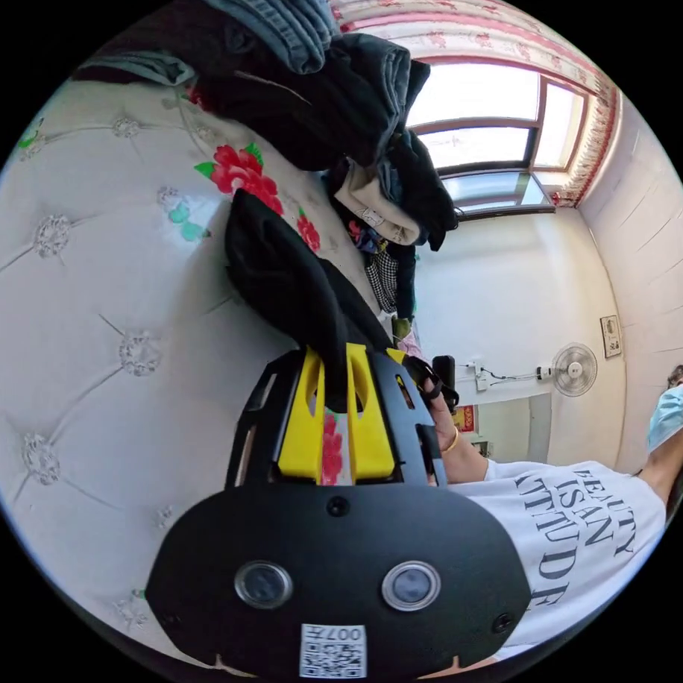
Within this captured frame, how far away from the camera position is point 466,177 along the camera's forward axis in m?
1.713

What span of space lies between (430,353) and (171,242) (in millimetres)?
2370

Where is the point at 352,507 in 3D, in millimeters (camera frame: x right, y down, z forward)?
(3, 44, 46)

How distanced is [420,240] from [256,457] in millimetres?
861

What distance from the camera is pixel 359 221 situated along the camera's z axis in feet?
2.358

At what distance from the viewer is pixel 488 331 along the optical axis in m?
1.903

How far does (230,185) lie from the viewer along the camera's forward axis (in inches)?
10.06

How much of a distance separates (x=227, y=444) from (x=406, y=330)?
1.127 meters

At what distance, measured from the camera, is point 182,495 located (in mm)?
142

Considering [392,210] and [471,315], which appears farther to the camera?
[471,315]

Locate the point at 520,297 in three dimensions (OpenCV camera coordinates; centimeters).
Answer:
(187.5, -47.3, 172.0)

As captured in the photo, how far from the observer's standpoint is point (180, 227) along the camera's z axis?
0.185 m

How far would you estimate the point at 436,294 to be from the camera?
218.9 cm

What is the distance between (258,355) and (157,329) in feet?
0.464

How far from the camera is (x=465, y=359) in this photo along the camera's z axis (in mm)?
2029

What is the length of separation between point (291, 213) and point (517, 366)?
2402mm

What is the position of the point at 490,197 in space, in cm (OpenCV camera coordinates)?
(171.7, -166.5, 173.0)

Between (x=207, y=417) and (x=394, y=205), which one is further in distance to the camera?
(x=394, y=205)

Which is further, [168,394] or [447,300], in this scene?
[447,300]

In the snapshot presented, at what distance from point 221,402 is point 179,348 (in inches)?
3.04

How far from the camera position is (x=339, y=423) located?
1.462ft

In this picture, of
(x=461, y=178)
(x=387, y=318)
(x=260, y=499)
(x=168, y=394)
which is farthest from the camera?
(x=461, y=178)

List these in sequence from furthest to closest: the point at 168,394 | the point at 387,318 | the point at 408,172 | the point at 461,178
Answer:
1. the point at 461,178
2. the point at 387,318
3. the point at 408,172
4. the point at 168,394
